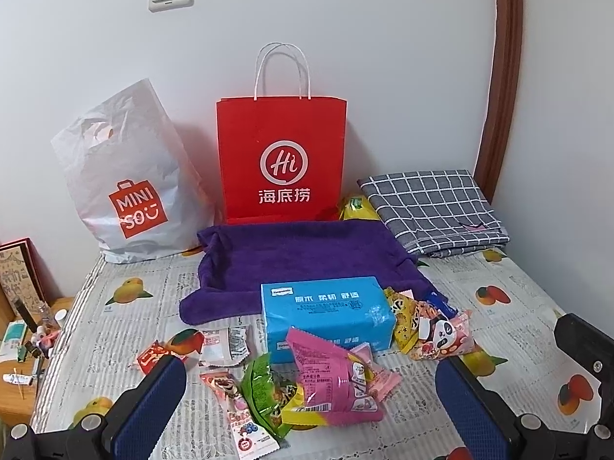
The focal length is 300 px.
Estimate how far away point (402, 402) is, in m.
0.31
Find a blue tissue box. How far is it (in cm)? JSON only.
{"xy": [350, 313], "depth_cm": 34.6}
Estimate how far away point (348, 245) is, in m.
0.58
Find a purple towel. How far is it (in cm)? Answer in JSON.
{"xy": [244, 258], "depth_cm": 53.0}
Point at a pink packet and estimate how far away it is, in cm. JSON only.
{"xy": [383, 384], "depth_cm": 31.4}
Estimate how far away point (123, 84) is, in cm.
42.2
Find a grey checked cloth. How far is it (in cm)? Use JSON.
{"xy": [437, 214], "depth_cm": 63.6}
